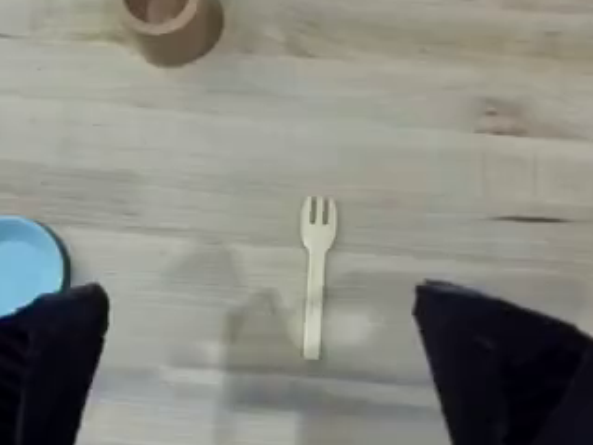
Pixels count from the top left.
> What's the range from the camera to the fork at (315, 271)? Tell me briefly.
I'd say 18.6 in.
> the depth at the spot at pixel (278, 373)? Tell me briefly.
Around 18.3 in.
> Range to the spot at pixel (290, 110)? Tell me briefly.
Approximately 19.2 in.
